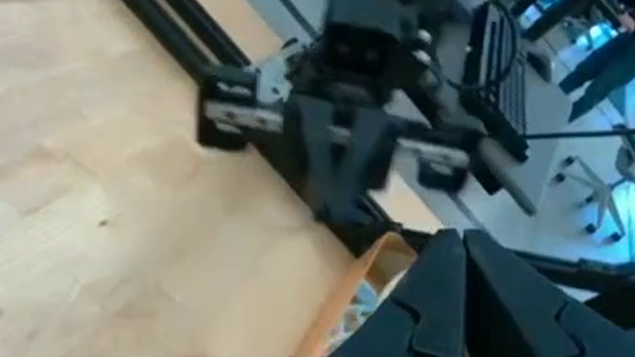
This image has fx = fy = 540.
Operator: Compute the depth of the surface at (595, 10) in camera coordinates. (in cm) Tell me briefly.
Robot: Seen from the camera, the surface at (595, 10) lies at a depth of 339 cm.
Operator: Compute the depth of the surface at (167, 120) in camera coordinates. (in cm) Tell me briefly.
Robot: Seen from the camera, the surface at (167, 120) lies at a depth of 56 cm.
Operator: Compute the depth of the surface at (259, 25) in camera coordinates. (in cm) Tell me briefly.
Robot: Seen from the camera, the surface at (259, 25) lies at a depth of 75 cm.
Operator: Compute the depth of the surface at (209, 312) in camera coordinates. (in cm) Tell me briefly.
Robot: Seen from the camera, the surface at (209, 312) lies at a depth of 48 cm.
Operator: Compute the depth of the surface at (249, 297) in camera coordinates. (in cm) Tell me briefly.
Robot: Seen from the camera, the surface at (249, 297) lies at a depth of 51 cm.
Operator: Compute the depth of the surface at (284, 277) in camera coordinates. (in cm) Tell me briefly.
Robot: Seen from the camera, the surface at (284, 277) lies at a depth of 55 cm.
